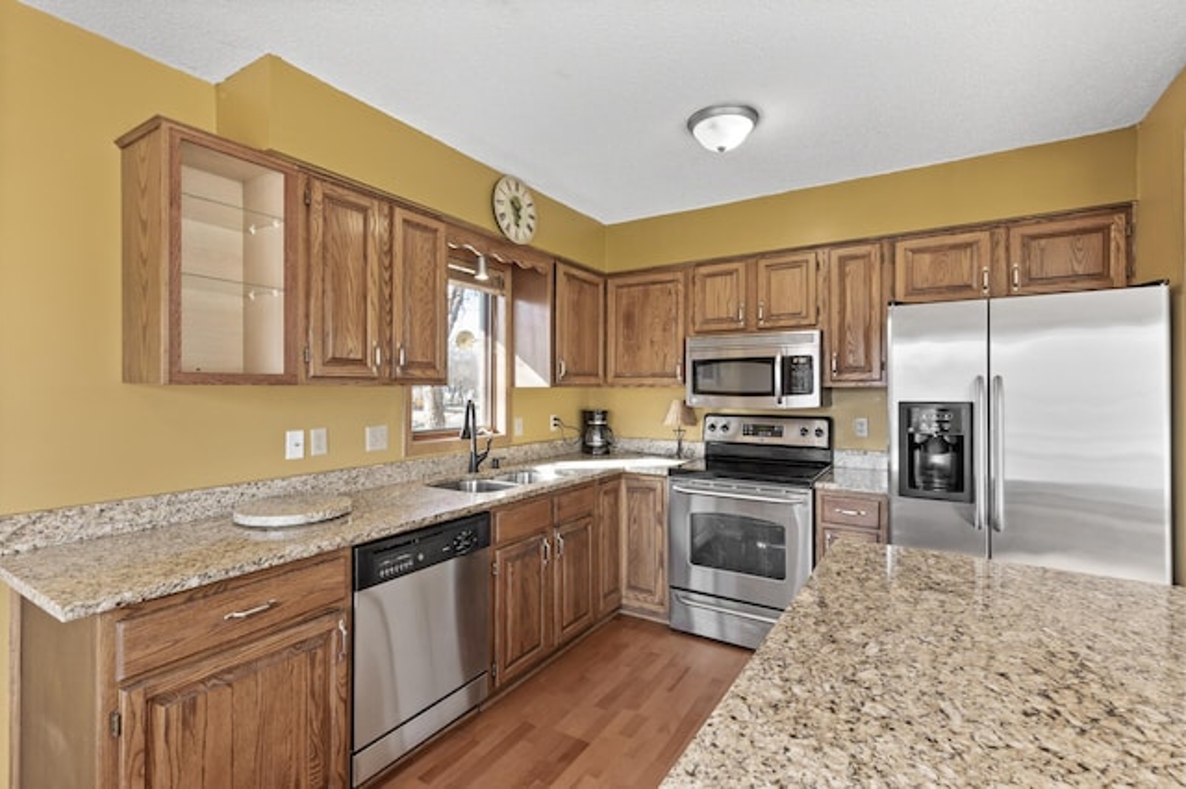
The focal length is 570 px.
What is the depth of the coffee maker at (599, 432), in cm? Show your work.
Edge pixels: (597, 408), (597, 455)
Physical size ~ 34.0 cm
Size in the image = 455 - 408 = 47 px
Depth = focal length * physical size / size in the image = 570 * 34.0 / 47 = 412.3 cm
